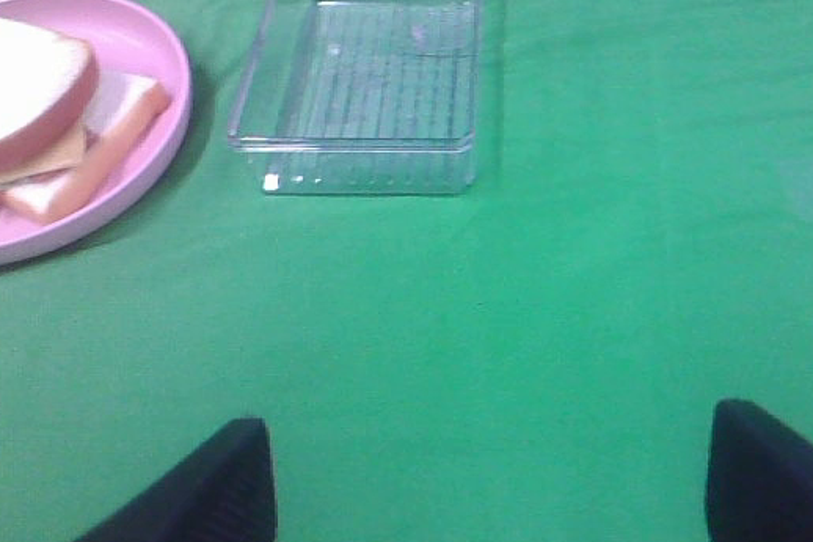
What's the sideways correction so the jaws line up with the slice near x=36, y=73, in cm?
left by 24.1cm

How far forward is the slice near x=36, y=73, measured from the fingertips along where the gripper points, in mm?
357mm

